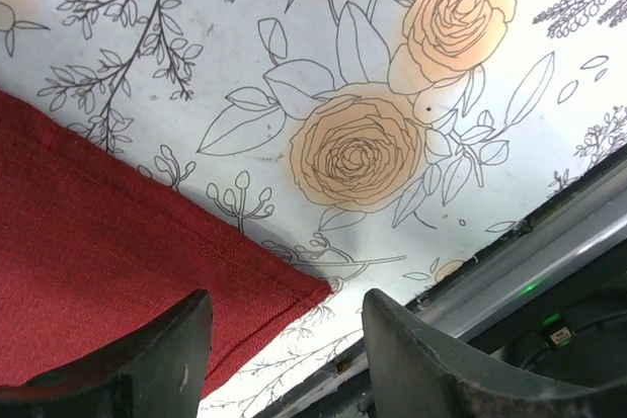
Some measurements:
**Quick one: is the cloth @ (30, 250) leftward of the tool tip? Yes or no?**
yes

